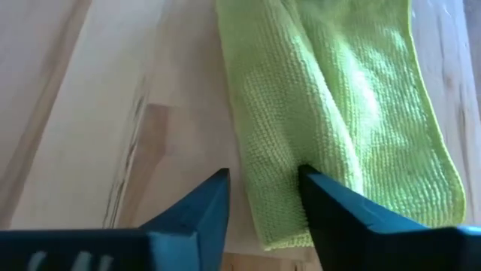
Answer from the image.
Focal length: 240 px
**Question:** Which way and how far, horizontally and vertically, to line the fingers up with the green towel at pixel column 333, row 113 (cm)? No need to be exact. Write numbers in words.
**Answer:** three centimetres to the right, three centimetres up

